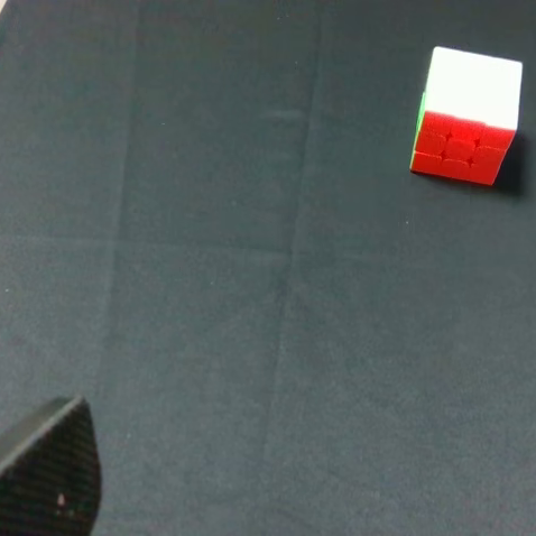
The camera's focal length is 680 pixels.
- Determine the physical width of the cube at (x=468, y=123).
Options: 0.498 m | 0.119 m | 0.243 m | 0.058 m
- 0.058 m
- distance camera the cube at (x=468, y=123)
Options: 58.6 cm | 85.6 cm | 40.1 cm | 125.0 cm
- 40.1 cm
